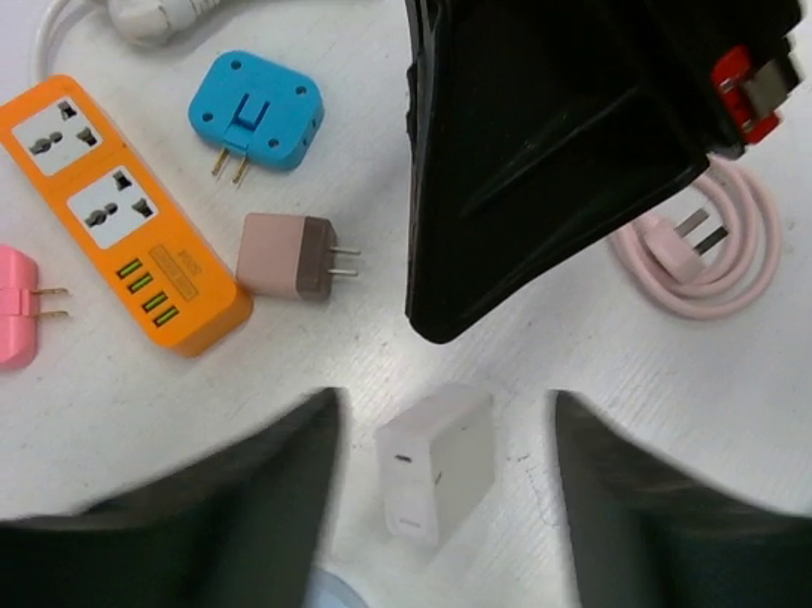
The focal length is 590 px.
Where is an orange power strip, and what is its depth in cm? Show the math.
Position in the image: (140, 242)
Endpoints: (81, 247), (159, 185)
Size in pixels = sqrt((159 - 81)^2 + (247 - 185)^2) = 100 px
Actual size: about 4.9 cm
Distance from the camera = focal length * actual size / size in pixels = 590 * 4.9 / 100 = 28.9 cm
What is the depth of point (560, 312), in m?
0.335
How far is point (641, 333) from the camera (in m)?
0.337
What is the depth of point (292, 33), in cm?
35.5
